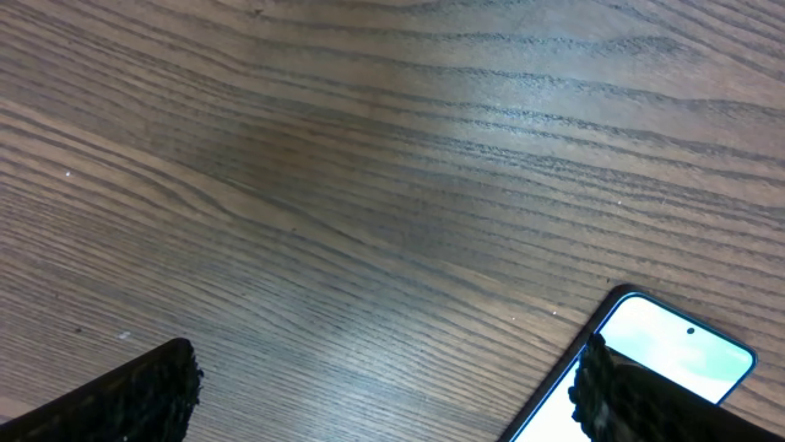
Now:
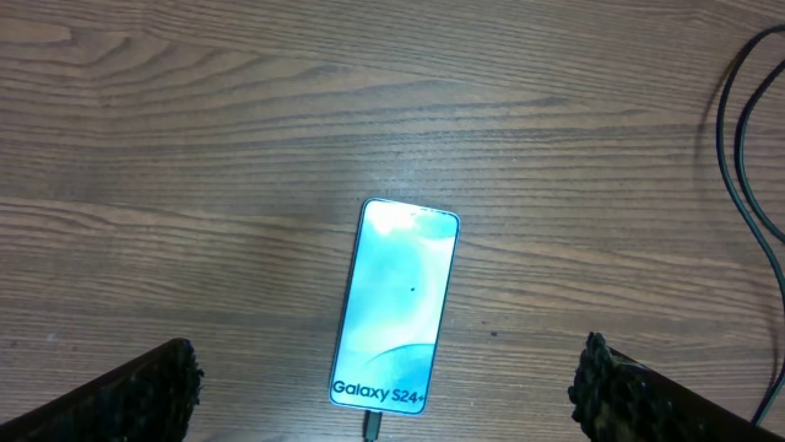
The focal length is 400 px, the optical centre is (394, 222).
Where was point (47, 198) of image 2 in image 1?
[140, 147]
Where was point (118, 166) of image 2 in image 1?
[253, 125]
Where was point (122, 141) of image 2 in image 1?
[267, 85]
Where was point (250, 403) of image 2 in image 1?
out of view
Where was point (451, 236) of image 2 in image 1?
[733, 379]
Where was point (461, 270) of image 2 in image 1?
hidden
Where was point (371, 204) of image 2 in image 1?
[631, 300]
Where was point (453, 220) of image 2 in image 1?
[746, 360]
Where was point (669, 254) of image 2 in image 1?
out of view
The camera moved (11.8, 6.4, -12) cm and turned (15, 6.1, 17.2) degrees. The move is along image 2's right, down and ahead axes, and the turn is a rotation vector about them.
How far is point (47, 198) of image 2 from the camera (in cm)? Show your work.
In image 1: (140, 147)
Lens distortion: small
With the camera's turn undone = (140, 147) rotated by (-15, -6.1, -17.2) degrees = (77, 342)
Disparity in y = 342 - 198 = 144 px
Pixels from centre = 342 - 222 = 120 px
Depth = (focal length × move down - pixels from centre × move ahead) / disparity = (400 × 6.4 - 120 × (-12)) / 144 = (2560 - (-1440)) / 144 = 4000 / 144 = 27.8 cm
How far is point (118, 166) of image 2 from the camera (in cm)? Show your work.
In image 1: (253, 125)
Lens distortion: small
With the camera's turn undone = (253, 125) rotated by (-15, -6.1, -17.2) degrees = (198, 282)
Disparity in y = 282 - 166 = 116 px
Pixels from centre = 282 - 222 = 60 px
Depth = (focal length × move down - pixels from centre × move ahead) / disparity = (400 × 6.4 - 60 × (-12)) / 116 = (2560 - (-720)) / 116 = 3280 / 116 = 28.3 cm
